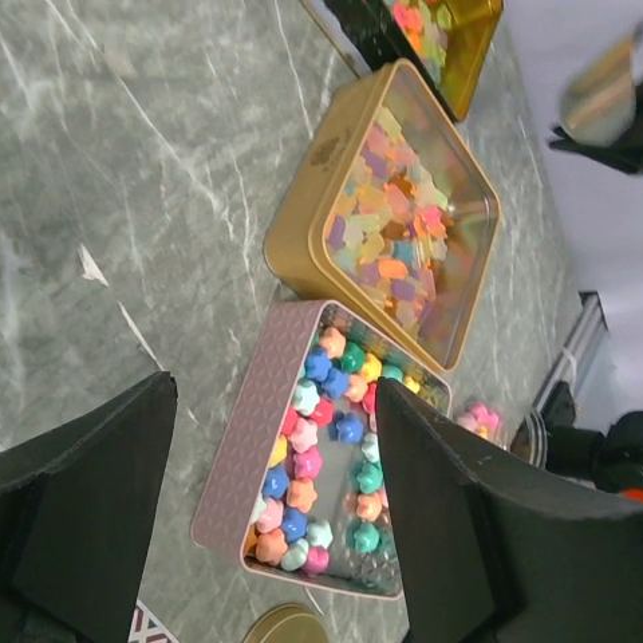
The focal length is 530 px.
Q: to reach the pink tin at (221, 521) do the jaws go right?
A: no
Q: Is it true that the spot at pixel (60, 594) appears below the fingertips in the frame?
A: yes
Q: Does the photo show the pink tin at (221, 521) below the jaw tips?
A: yes
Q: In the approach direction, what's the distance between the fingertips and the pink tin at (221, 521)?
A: about 2.4 centimeters
